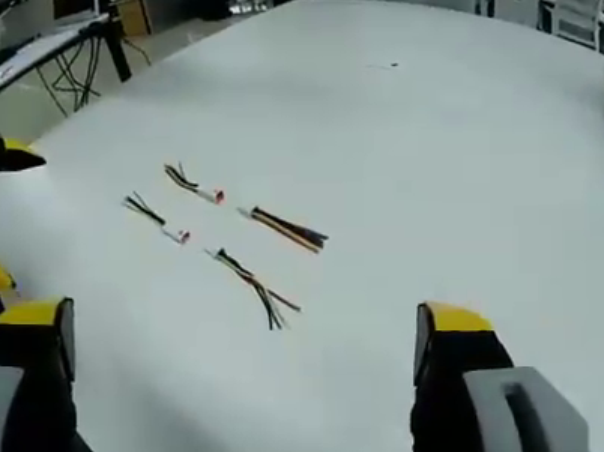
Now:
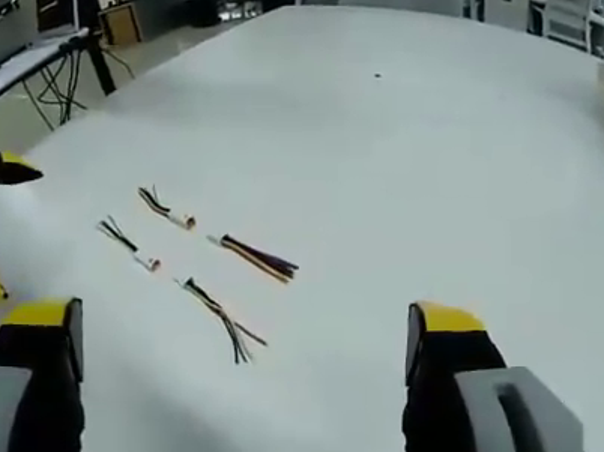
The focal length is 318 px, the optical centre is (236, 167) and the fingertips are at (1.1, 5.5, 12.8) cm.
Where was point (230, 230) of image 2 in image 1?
[258, 203]
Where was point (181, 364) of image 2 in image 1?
[212, 333]
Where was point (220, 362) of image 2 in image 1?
[252, 330]
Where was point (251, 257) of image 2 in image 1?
[281, 228]
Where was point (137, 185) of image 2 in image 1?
[163, 163]
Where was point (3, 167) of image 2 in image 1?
[6, 154]
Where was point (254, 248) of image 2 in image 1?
[284, 220]
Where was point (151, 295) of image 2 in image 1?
[180, 266]
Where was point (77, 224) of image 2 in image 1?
[100, 202]
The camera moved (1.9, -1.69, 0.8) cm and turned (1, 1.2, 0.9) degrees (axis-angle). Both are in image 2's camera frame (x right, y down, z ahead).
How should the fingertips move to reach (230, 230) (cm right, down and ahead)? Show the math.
Same point in image 1: (258, 203)
Lens distortion: small
With the camera's turn undone = (258, 203) rotated by (-1, -1.2, -0.9) degrees = (252, 208)
Shift in x = 252 − 230 = 22 px
Pixels from centre = 252 − 236 = 16 px
Depth = (focal length × move right − pixels from centre × move ahead) ÷ shift = (318 × 1.9 − 16 × 0.8) ÷ 22 = (604.2 − 12.8) ÷ 22 = 591.4 ÷ 22 = 26.9 cm
Right of the camera = (x − centre x) × depth ÷ focal length = (230 − 236) × 26.9 ÷ 318 = -0.5 cm
Down from the camera = (y − centre y) × depth ÷ focal length = (230 − 167) × 26.9 ÷ 318 = 5.3 cm
Offset = (right, down, depth) − fingertips = (-0.5, 5.3, 26.9) − (1.1, 5.5, 12.8) = (-1.6, -0.2, 14.1) cm
Between the fingers? no
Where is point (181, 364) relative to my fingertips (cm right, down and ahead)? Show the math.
Same point in image 1: (212, 333)
Lens distortion: too large to triangulate
Estimated depth ≈ 18.0 cm
Right of the camera ≈ -3.7 cm
Down from the camera ≈ 13.1 cm
Offset = (right, down, depth) − fingertips = (-3.7, 13.1, 18.0) − (1.1, 5.5, 12.8) = (-4.8, 7.6, 5.2) cm
Between the fingers? no
